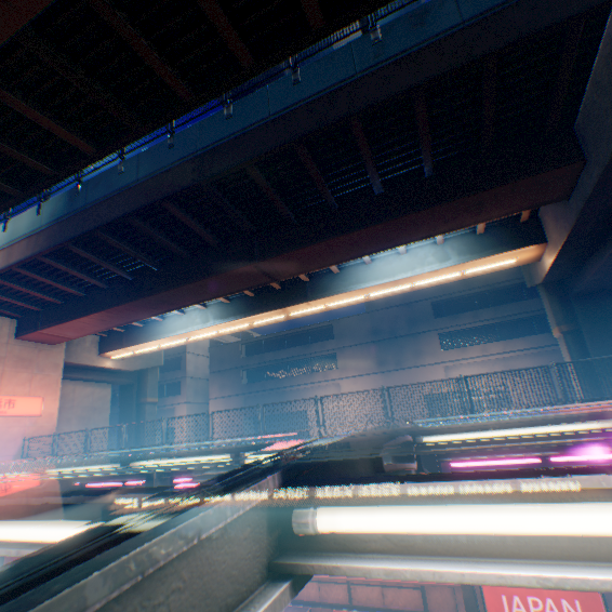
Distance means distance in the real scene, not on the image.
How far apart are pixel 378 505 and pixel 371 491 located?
77 mm

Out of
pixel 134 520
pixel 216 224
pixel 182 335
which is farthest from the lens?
pixel 182 335

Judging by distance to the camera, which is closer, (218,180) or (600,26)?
(600,26)

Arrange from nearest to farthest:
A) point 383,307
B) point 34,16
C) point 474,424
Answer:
point 474,424
point 34,16
point 383,307

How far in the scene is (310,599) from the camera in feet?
34.3

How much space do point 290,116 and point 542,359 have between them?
90.0 feet

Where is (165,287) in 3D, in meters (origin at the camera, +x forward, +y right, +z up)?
(15.91, -6.44, 0.84)

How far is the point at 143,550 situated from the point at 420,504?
85cm

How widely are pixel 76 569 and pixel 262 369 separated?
38.7m

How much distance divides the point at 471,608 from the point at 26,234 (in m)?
20.6

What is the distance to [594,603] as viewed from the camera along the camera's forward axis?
7920 mm

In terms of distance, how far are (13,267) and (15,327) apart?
21.6 feet

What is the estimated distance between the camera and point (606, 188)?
1026 cm

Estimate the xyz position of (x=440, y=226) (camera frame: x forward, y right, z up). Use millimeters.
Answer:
(12925, 4950, 2906)

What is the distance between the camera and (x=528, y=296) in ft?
97.2

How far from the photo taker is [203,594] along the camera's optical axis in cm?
90

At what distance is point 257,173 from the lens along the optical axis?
37.8 feet

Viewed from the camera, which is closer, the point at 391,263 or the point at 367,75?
the point at 367,75

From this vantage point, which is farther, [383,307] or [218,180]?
[383,307]

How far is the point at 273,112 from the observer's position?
11.1 metres

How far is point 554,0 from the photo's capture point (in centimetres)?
832

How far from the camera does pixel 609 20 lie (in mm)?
8021

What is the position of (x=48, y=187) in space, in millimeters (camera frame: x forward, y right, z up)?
(11178, -8219, 3749)
